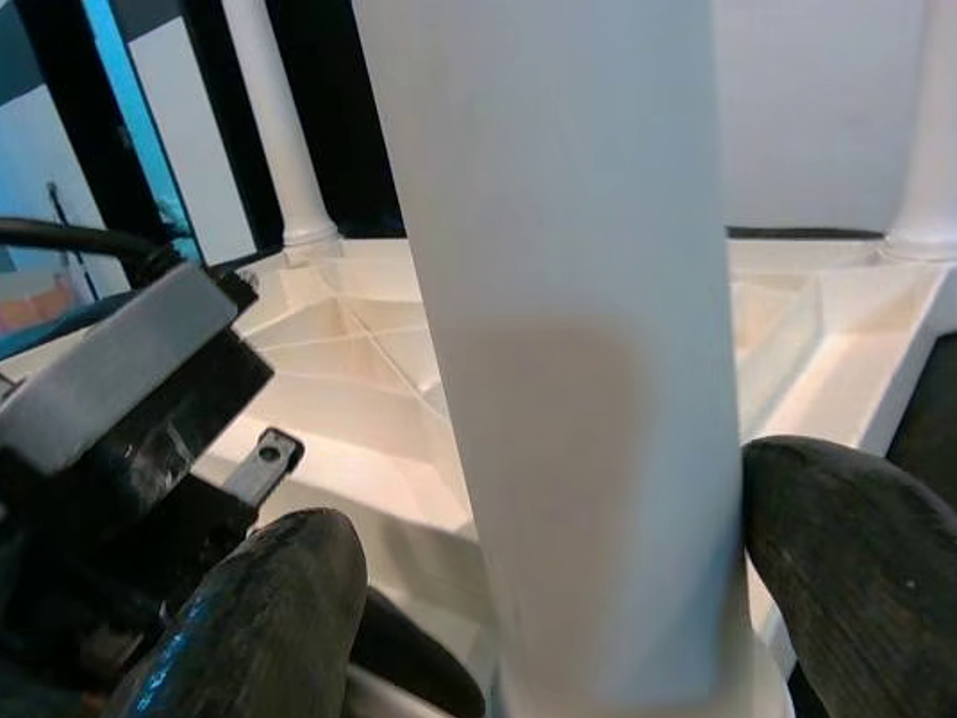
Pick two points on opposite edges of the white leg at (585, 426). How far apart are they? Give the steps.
Physical span: about 3.3 cm
Edges: (457, 441), (733, 409)
Apparent span = sqrt((733 - 457)^2 + (441 - 409)^2) = 278 px
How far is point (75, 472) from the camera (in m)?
0.11
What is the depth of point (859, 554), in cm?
7.0
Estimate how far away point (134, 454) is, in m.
0.12
